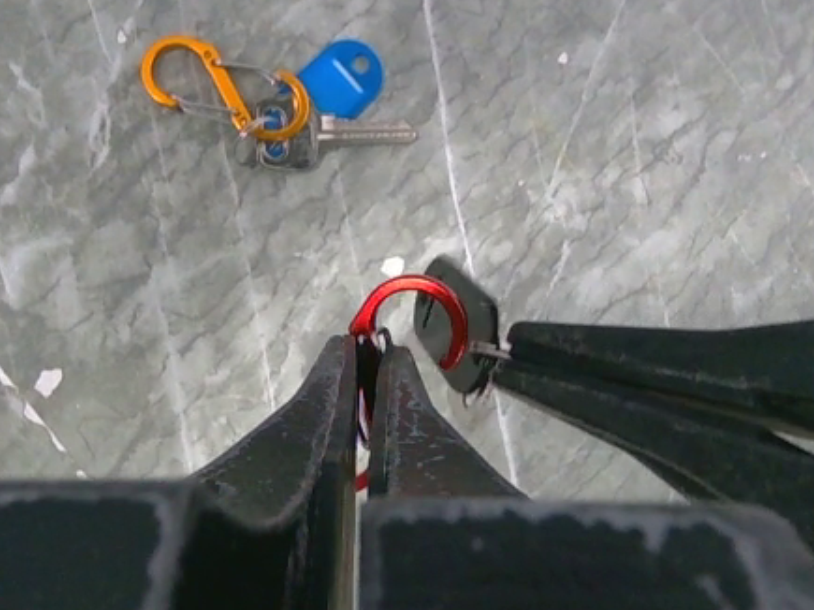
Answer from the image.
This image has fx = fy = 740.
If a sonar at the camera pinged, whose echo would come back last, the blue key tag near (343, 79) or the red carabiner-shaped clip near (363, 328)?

The blue key tag.

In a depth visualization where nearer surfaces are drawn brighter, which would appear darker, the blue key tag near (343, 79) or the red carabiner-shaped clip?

The blue key tag.

